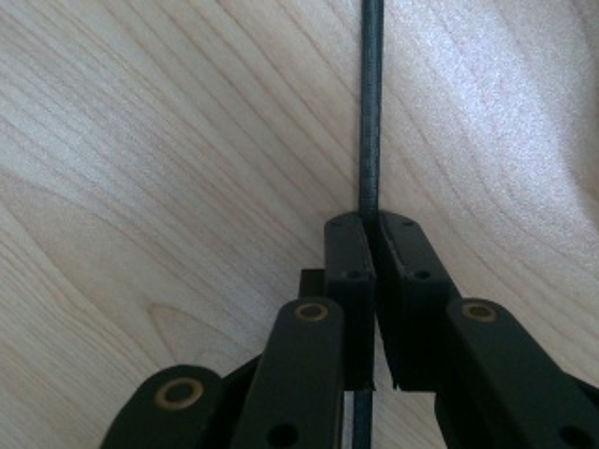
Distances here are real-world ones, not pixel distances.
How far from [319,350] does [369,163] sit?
0.179 feet

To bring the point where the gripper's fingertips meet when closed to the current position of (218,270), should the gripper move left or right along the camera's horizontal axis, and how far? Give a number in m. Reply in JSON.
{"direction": "left", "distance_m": 0.040}

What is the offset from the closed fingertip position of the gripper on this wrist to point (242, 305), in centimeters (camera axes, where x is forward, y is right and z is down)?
(0.6, -3.4, 1.7)

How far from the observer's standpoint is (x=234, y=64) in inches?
3.91

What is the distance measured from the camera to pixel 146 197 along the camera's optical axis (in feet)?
0.366

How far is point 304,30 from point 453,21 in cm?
3.5

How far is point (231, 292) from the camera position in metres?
0.116

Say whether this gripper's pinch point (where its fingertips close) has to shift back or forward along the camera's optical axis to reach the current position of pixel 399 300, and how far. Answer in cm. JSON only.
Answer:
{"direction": "back", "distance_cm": 4.0}

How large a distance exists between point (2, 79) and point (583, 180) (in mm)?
148

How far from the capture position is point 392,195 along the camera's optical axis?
0.102 metres

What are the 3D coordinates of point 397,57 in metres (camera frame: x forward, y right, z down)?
(0.094, 0.023, -0.040)

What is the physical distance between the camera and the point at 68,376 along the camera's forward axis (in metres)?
0.131

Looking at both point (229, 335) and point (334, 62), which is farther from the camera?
point (229, 335)

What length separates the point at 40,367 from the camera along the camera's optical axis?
0.131 metres

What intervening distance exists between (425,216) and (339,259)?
3.9cm

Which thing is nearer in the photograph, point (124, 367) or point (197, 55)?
point (197, 55)

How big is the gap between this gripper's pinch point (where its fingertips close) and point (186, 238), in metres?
0.049

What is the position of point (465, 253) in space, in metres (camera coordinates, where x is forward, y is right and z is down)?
(0.105, 0.044, 0.008)

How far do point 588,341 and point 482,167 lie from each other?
0.059 metres

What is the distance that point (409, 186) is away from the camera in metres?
0.102

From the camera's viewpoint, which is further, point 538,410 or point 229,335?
point 229,335

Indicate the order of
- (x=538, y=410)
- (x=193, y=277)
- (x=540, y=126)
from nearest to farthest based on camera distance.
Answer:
(x=538, y=410), (x=540, y=126), (x=193, y=277)

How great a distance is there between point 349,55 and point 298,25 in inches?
0.54

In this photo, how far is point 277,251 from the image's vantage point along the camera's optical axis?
0.111m

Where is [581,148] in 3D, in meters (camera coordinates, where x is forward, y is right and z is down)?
(0.094, 0.069, -0.019)

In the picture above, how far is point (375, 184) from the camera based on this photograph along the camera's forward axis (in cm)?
10.2

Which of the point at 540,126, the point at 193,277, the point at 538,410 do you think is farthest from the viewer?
the point at 193,277
